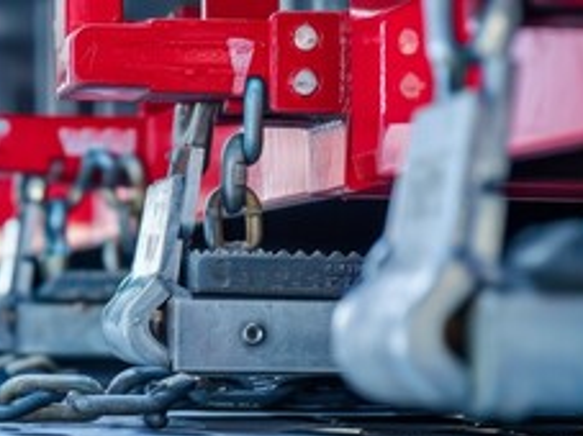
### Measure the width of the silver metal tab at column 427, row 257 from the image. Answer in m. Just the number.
0.04

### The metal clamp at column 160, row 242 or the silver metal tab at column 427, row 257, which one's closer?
silver metal tab

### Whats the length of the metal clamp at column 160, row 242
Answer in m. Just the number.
0.14

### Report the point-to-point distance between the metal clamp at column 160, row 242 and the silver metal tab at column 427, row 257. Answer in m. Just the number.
0.50

